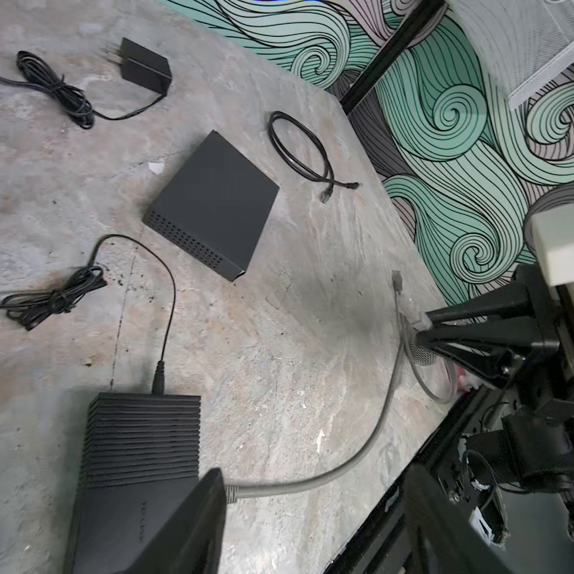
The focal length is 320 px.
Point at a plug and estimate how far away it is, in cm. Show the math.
Location: (145, 66)
Endpoints: (133, 83), (150, 50)
Apparent span = √((150 − 133)² + (83 − 50)²) = 37 px
Actual span ≈ 4.1 cm
Depth = focal length × actual span ÷ apparent span = 320 × 4.1 ÷ 37 = 35.5 cm
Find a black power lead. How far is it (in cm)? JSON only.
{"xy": [30, 307], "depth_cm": 20.5}
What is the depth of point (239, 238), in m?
0.342
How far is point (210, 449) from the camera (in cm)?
25.5
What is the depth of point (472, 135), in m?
0.709
